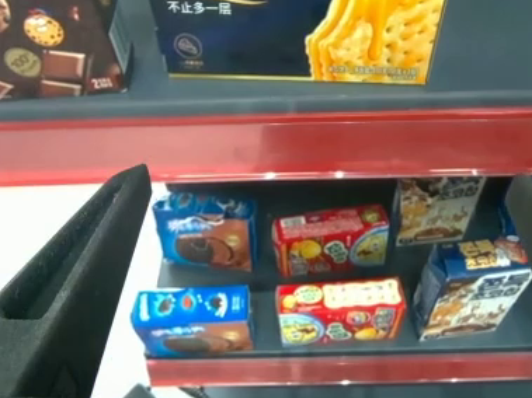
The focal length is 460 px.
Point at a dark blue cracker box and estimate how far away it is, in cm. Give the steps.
Position in the image: (205, 222)
Opposite edges: (157, 224), (256, 237)
Size in pixels = √((256 - 157)² + (237 - 224)²) = 100 px
Physical size ≈ 12.9 cm
Depth = focal length · physical size / size in pixels = 460 · 12.9 / 100 = 59.3 cm
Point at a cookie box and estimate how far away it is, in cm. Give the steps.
Position in the image: (190, 320)
Opposite edges: (132, 324), (249, 319)
Size in pixels = √((249 - 132)² + (324 - 319)²) = 117 px
Physical size ≈ 13.1 cm
Depth = focal length · physical size / size in pixels = 460 · 13.1 / 117 = 51.5 cm
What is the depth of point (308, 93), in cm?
26.7
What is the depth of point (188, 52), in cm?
26.9
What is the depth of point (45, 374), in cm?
7.4
